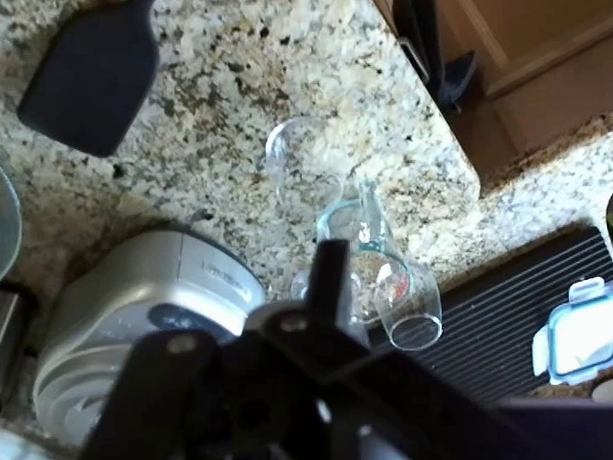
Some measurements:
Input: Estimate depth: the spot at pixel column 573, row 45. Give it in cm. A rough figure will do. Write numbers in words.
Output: ninety-two centimetres
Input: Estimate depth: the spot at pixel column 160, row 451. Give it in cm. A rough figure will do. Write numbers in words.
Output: nine centimetres
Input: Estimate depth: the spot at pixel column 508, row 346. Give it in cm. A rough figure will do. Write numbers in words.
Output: ninety-six centimetres
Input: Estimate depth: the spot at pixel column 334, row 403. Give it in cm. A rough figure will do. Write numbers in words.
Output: ten centimetres
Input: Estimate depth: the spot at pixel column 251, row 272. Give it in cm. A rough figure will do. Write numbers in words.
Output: eighty-four centimetres
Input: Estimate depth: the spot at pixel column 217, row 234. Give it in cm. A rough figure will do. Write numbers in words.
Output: eighty-one centimetres
